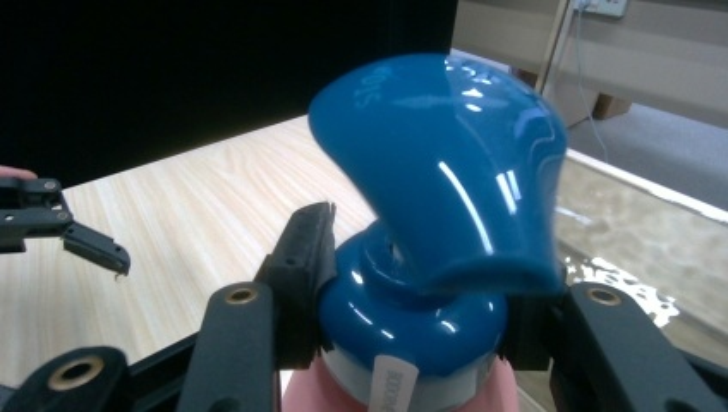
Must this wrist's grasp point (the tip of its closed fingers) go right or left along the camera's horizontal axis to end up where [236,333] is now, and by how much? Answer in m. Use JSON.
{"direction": "left", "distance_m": 0.029}

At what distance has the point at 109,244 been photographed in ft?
0.760

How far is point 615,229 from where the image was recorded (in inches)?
11.62

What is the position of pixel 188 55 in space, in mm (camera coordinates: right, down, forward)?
(-422, -362, 894)

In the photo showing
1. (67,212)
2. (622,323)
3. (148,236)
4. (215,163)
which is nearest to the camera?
(622,323)

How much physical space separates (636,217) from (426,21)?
126.1 cm

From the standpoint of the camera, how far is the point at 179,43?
0.866 meters

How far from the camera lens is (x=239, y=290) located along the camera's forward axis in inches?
2.71

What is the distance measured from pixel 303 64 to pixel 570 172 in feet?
3.360

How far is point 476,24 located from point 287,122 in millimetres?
1619

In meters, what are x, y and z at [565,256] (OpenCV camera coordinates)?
(0.174, 0.044, 0.320)

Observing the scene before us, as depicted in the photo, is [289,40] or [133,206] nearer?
[133,206]

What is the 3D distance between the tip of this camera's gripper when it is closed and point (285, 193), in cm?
30.0

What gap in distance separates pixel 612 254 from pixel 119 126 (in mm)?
965

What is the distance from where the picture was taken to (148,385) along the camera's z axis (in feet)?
0.202

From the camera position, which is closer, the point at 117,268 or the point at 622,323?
the point at 622,323

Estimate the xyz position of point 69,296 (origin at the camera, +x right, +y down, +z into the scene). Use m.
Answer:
(-0.232, 0.071, 0.292)

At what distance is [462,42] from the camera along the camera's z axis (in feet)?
6.268

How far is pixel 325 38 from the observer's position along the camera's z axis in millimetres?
1193

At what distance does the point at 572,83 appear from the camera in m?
1.562

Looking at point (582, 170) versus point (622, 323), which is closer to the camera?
point (622, 323)

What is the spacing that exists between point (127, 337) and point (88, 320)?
0.128ft

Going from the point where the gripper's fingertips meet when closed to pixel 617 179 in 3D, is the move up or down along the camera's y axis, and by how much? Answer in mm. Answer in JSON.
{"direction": "up", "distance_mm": 27}

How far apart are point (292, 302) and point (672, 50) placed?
66.96 inches

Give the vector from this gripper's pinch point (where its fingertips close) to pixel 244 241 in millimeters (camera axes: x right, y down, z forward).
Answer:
(-117, 26, 227)

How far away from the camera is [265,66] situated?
1068 millimetres

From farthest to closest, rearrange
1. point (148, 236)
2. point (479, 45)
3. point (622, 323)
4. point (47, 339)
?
point (479, 45) → point (148, 236) → point (47, 339) → point (622, 323)
